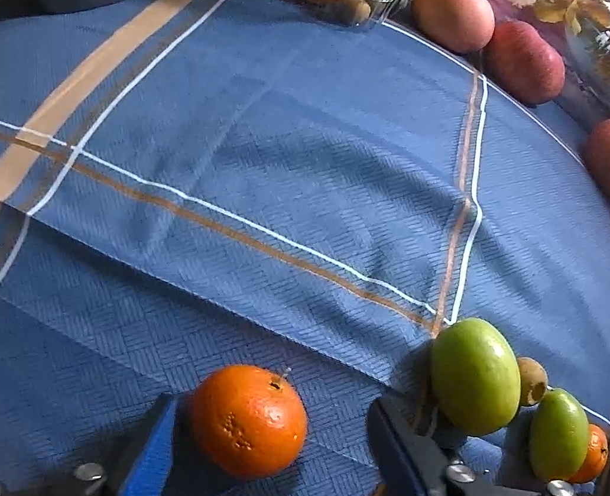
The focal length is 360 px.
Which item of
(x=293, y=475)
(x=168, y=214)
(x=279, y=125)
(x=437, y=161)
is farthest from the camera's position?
(x=437, y=161)

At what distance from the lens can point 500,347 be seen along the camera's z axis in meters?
0.126

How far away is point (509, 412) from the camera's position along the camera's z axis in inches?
4.65

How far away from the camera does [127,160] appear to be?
148 millimetres

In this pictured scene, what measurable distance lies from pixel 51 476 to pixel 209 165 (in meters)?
0.147

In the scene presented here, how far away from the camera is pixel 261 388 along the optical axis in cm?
10.0

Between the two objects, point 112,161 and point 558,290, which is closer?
point 112,161

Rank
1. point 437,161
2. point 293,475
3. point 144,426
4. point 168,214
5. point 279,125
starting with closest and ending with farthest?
point 144,426, point 293,475, point 168,214, point 279,125, point 437,161

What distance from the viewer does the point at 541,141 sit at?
24.7 centimetres

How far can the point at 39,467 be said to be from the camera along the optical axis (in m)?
0.091

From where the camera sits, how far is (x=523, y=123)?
0.247 metres

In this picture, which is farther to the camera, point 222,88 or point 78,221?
point 222,88

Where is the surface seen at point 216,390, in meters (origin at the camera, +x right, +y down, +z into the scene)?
(-0.025, 0.041, 0.097)

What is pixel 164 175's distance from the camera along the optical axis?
0.149m

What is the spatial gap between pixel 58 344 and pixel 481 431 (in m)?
0.172

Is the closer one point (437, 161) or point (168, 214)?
point (168, 214)

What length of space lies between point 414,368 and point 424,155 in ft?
0.384

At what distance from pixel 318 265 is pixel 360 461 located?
0.083 metres

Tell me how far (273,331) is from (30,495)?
0.102 metres

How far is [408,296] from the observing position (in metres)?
0.158

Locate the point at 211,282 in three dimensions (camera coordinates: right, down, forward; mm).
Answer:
(-36, 13, 137)

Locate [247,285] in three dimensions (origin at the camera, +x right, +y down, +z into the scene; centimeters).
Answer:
(-2.3, 1.5, 14.0)

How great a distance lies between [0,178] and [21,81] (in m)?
0.075
